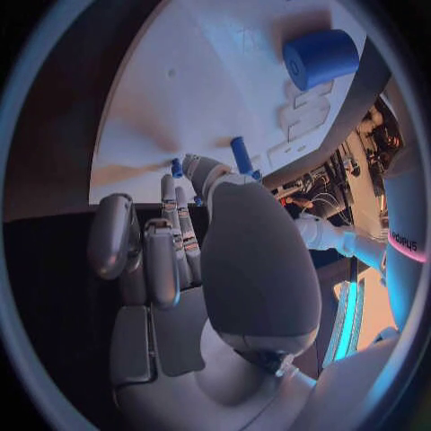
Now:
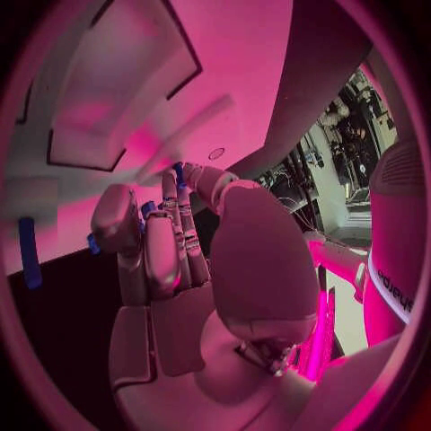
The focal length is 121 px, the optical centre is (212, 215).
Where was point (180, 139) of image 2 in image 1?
[297, 138]
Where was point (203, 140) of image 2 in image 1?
[301, 141]
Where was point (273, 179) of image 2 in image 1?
[311, 182]
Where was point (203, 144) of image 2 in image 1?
[300, 143]
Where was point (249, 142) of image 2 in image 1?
[313, 145]
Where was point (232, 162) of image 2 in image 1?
[300, 157]
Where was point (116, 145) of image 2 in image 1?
[297, 134]
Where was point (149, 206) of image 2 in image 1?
[259, 173]
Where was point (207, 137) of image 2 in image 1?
[303, 140]
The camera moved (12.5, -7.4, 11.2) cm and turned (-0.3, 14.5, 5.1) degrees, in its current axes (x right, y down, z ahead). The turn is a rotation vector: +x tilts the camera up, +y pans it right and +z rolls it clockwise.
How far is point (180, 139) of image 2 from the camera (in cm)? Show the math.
In image 1: (297, 138)
Lens distortion: too large to triangulate
Depth ≈ 9.4 cm
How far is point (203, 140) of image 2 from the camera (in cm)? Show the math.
In image 1: (301, 141)
Lens distortion: too large to triangulate
Depth ≈ 11.3 cm
